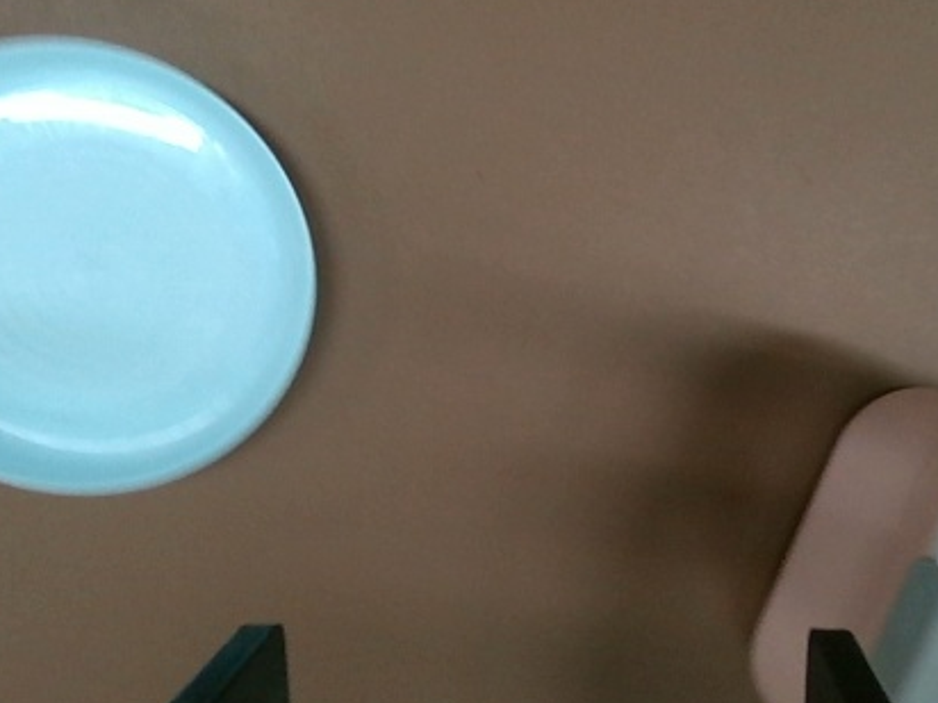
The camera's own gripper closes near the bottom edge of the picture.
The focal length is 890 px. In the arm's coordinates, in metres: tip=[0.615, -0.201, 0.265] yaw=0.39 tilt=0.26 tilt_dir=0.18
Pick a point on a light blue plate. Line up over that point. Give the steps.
Light blue plate: at (89, 267)
Going straight down, the gripper lands at: (440, 398)
Gap right in the picture: about -0.146 m
Gap up in the picture: about 0.068 m
Picture right, in the arm's axes = (cos(yaw), sin(yaw)) = (cos(0.39), sin(0.39)) = (0.925, 0.380)
Picture up, in the arm's axes = (-sin(yaw), cos(yaw)) = (-0.380, 0.925)
Move = gap right * picture right + gap up * picture up = -0.146 * (0.925, 0.380) + 0.068 * (-0.380, 0.925) = (-0.161, 0.007) m
New position = tip + move = (0.615, -0.201) + (-0.161, 0.007) = (0.454, -0.194) m
Length of the move = sqrt((-0.161)^2 + 0.007^2) = 0.161 m
Lined up before moving (within 0.02 m)? 0.161 >= 0.02, so no
